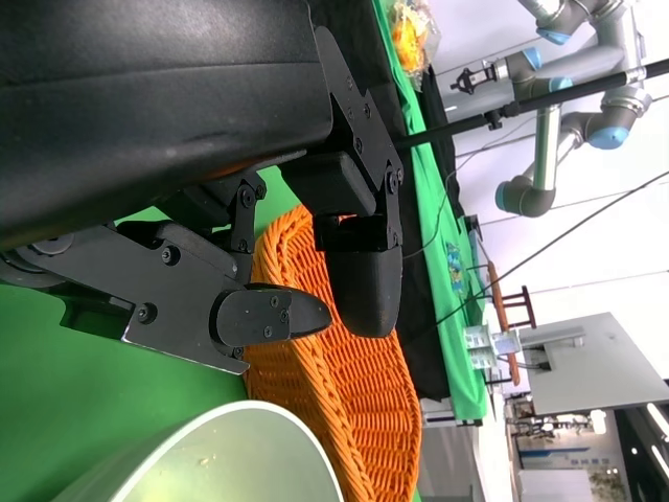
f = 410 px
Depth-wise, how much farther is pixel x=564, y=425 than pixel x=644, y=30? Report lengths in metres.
From the camera, pixel x=564, y=425 is more distant than pixel x=644, y=30 by 3.55 meters.

